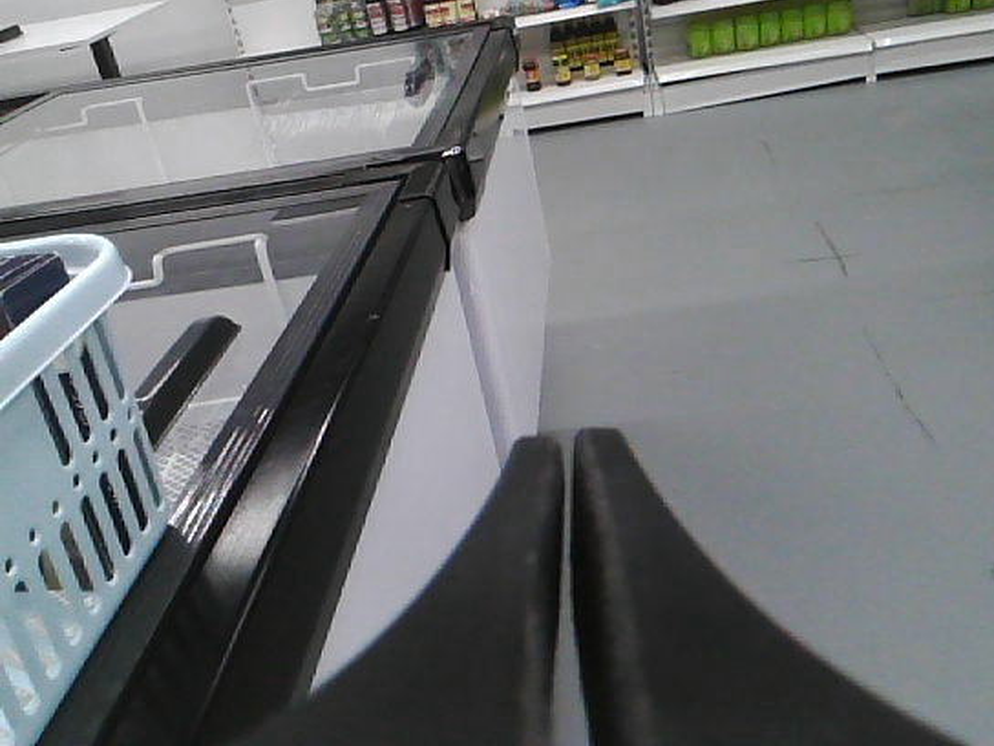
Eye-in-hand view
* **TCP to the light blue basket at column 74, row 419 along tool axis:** 9.4 inches
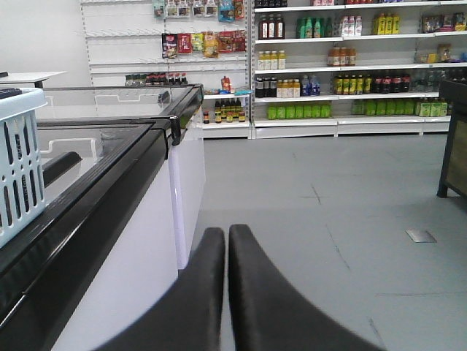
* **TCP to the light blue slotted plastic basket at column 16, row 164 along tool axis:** 10.4 inches
